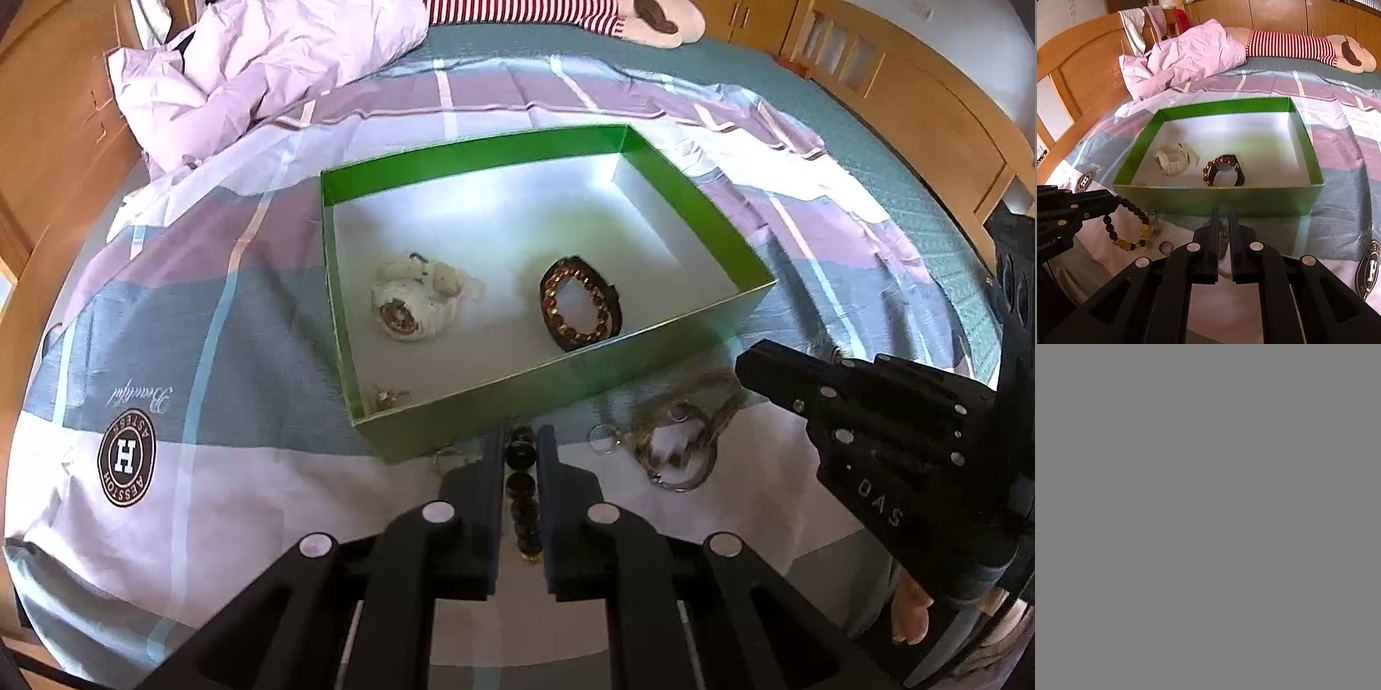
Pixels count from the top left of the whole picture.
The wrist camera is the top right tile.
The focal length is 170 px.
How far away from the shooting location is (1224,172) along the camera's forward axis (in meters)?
0.278

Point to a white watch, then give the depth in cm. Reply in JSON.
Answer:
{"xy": [1175, 159], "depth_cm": 29.6}

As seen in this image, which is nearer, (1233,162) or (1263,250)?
(1263,250)

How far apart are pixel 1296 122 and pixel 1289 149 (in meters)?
0.055

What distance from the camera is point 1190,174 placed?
292 millimetres

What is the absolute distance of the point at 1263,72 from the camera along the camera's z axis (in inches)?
21.42

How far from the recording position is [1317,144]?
269 millimetres

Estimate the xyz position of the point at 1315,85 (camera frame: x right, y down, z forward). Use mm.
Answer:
(355, -299, 435)

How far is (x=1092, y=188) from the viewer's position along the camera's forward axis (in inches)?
13.19

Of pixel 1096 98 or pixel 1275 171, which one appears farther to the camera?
pixel 1096 98

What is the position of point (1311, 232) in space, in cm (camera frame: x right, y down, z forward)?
(13.0, 7.9, 17.8)

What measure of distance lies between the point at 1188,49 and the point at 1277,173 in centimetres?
63.4

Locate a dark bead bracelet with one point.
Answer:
(1128, 225)

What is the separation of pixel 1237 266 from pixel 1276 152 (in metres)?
0.248

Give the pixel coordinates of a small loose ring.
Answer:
[1166,247]

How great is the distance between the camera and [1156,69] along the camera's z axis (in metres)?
0.590

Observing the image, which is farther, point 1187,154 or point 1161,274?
point 1187,154

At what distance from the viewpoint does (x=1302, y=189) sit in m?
0.153

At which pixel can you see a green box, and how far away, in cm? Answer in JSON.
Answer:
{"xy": [1227, 198], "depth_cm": 18.4}

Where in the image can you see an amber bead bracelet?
[1224,171]

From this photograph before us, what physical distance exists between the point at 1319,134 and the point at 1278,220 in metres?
0.210

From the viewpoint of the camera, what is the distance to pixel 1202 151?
32.3cm
